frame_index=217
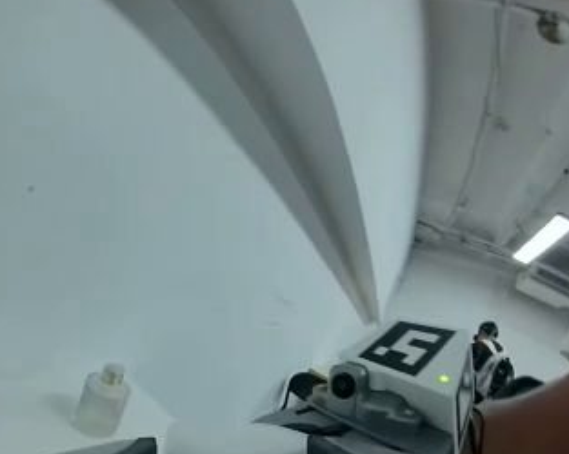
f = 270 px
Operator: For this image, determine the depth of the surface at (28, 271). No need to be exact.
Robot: 0.28 m
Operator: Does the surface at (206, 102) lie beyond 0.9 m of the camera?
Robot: No
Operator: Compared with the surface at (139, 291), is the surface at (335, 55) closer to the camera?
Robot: No
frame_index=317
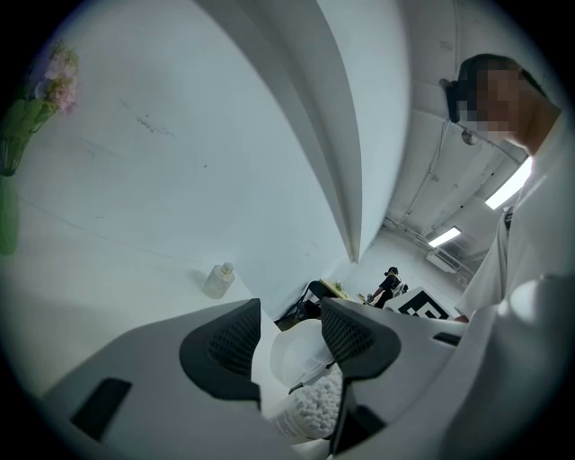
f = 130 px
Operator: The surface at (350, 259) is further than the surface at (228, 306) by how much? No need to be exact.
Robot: 3.05 m
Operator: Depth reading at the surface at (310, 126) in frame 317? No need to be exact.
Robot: 0.46 m
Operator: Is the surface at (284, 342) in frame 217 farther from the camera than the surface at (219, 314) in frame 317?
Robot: Yes
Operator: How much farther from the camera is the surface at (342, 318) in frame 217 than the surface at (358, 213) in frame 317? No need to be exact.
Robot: 1.13 m
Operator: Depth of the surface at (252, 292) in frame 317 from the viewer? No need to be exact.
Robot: 0.77 m
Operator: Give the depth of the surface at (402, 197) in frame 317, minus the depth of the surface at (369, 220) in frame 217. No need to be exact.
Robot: 1.22 m
